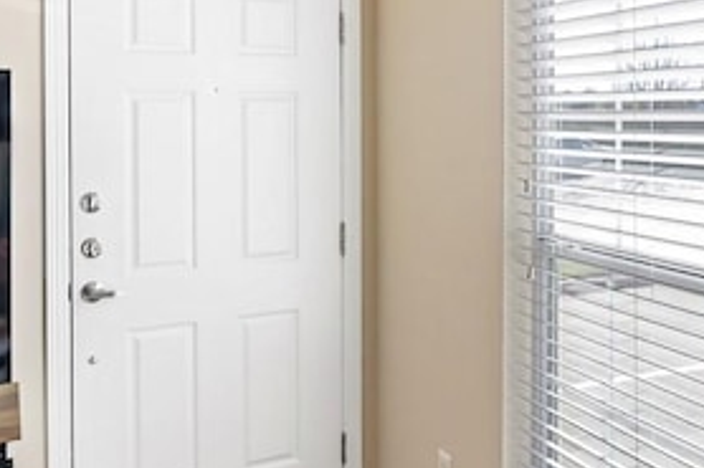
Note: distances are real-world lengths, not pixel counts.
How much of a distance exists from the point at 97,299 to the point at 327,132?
0.94 m

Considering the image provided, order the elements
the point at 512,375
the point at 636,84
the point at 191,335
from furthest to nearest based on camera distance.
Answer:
the point at 191,335 > the point at 512,375 > the point at 636,84

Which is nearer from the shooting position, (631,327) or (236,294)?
(631,327)

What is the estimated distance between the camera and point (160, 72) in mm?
2461

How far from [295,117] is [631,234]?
4.38 feet

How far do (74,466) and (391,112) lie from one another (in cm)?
152

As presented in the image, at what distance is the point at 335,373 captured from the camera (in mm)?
2857

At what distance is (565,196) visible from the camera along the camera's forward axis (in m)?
1.88

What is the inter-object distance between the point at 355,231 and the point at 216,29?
0.87 metres

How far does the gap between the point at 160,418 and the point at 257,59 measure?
1.22m

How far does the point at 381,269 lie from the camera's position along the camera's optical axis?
2842 mm

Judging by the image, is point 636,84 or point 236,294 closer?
point 636,84

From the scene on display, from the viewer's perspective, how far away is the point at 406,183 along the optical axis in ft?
8.57

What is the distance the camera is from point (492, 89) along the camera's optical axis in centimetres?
210

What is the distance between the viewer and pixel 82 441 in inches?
99.2

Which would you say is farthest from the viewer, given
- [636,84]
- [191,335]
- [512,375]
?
[191,335]

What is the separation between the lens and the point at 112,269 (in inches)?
98.1

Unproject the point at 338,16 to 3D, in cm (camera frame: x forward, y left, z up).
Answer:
(268, 5, 78)

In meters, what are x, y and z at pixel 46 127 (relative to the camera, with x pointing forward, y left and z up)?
(2.34, 0.92, 0.33)

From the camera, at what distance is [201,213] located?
8.49 ft

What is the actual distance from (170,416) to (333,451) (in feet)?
2.00

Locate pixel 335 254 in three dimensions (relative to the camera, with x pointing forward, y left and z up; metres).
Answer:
(2.81, 0.06, -0.06)
